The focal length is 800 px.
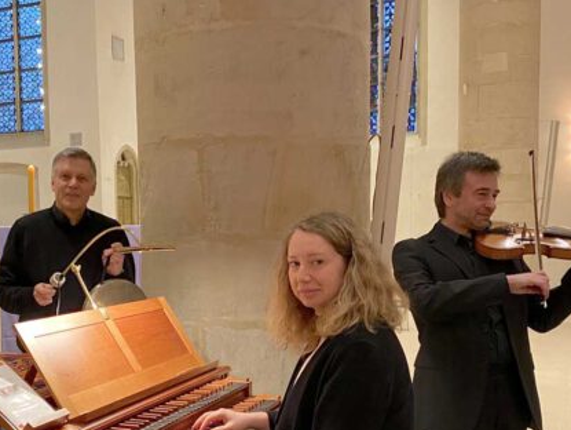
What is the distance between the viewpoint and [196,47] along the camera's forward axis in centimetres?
328

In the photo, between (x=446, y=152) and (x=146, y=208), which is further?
(x=446, y=152)

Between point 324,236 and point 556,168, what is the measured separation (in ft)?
38.8

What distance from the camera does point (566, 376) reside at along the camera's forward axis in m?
6.95

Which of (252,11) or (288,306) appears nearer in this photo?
(288,306)

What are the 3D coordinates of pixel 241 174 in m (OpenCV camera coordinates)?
(-0.18, -0.16, 3.27)

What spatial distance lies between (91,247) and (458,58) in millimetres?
10616

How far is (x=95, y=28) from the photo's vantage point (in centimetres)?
1390

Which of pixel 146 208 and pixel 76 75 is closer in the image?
pixel 146 208

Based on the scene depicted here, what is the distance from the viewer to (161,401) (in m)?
2.37

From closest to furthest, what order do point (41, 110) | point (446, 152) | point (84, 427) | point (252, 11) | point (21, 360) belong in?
point (84, 427), point (21, 360), point (252, 11), point (446, 152), point (41, 110)

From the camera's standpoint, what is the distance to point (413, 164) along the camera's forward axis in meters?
13.1

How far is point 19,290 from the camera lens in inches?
117

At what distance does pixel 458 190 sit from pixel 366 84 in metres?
0.99

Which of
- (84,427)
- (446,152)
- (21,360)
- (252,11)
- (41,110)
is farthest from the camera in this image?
(41,110)

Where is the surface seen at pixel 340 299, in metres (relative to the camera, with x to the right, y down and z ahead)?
(0.13, 0.20, 1.92)

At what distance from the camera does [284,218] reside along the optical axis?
3.28m

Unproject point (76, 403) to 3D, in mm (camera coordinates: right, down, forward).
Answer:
(-550, 493, 2030)

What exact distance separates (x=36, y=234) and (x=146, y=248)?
23.5 inches

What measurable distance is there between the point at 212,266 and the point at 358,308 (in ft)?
4.81

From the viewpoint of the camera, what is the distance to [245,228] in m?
3.26

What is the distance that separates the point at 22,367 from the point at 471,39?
9.99m

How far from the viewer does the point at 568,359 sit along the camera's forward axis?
25.4 ft
